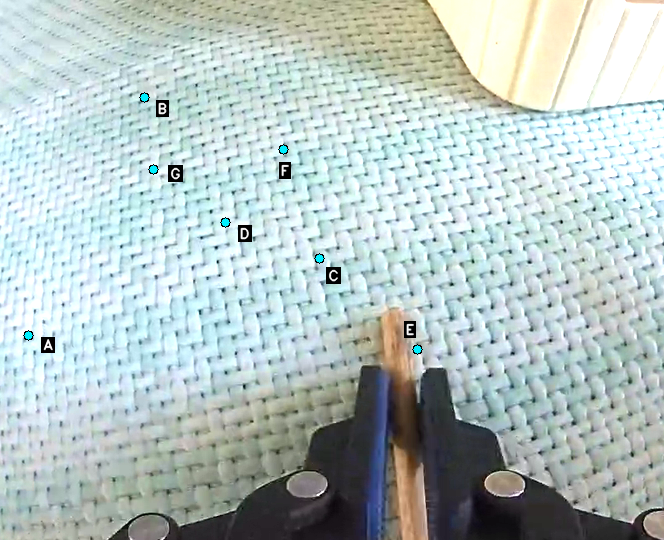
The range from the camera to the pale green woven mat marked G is 6.4 in.
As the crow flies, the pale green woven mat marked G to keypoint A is 2.7 in.
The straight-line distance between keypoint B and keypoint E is 5.4 in.
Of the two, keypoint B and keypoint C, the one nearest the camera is keypoint C.
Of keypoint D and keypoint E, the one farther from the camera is keypoint D.
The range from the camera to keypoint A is 5.5 in.
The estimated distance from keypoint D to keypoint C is 1.2 in.
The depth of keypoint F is 6.4 in.
